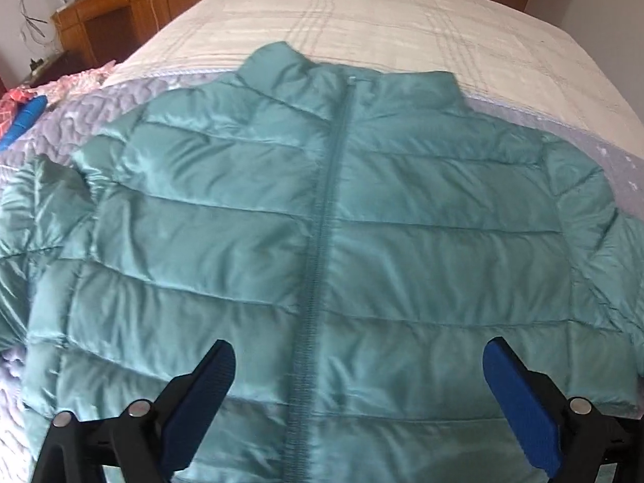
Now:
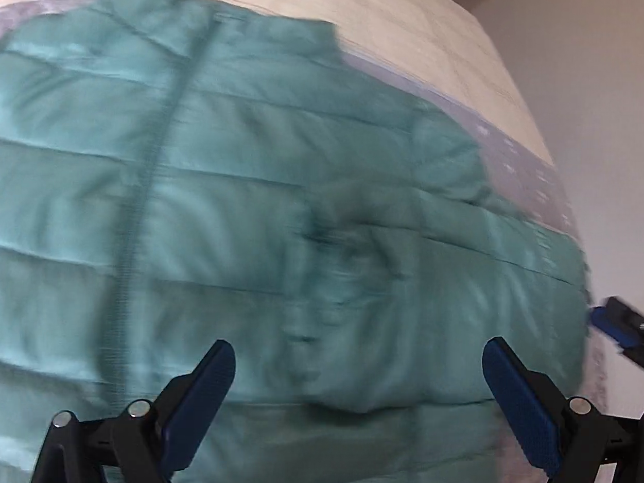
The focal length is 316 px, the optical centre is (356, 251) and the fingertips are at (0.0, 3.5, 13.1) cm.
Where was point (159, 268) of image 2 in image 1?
[343, 305]
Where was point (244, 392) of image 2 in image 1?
[416, 411]
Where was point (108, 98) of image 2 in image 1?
[266, 162]
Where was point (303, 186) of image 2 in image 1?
[463, 227]
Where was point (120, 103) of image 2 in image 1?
[279, 166]
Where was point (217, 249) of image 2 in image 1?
[395, 288]
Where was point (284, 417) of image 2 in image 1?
[450, 432]
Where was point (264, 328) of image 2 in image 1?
[438, 354]
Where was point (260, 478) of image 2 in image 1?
out of view
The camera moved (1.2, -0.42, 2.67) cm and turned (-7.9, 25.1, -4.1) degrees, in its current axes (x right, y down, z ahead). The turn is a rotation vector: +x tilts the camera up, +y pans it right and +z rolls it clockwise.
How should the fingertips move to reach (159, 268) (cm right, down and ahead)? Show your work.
In image 1: (343, 305)
Lens distortion: too large to triangulate
Estimated depth ≈ 13.1 cm
Right of the camera ≈ -9.5 cm
Down from the camera ≈ 0.8 cm
Offset = (right, down, depth) - fingertips = (-9.5, 0.8, 13.1) - (0.0, 3.5, 13.1) = (-9.5, -2.7, 0.0) cm
Between the fingers? no
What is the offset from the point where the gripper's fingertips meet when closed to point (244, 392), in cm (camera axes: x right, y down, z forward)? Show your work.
In image 1: (416, 411)
Lens distortion: significant, but it mostly cancels in the depth
Corrected for the turn = (416, 411) rotated by (7.9, -25.1, 4.1) degrees = (266, 361)
Shift in y = 361 - 392 = -31 px
Pixels from centre = 361 - 251 = 110 px
Depth = (focal length * move down - pixels from centre * move ahead) / shift = (316 * (-0.42) - 110 * 2.67) / (-31) = (-132.72 - 293.7) / (-31) = -426.42 / (-31) = 13.8 cm
Right of the camera ≈ -5.5 cm
Down from the camera ≈ 6.9 cm
Offset = (right, down, depth) - fingertips = (-5.5, 6.9, 13.8) - (0.0, 3.5, 13.1) = (-5.5, 3.4, 0.7) cm
Between the fingers? no
